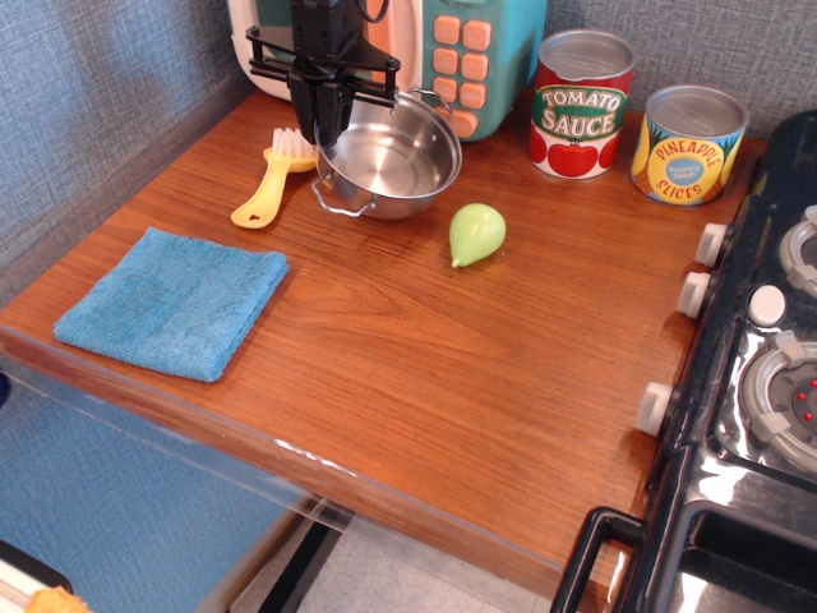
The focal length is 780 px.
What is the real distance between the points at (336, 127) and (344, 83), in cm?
3.2
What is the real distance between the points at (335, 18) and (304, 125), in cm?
8.2
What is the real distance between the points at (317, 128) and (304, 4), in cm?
9.1
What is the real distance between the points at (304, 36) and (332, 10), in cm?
2.7
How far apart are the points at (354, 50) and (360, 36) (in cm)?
1.8
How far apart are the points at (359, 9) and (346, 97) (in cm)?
5.4
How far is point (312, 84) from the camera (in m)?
0.492
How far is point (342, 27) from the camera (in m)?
0.467
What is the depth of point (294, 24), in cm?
46.3
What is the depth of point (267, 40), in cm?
48.5
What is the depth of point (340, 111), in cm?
49.2
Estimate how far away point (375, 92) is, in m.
0.484
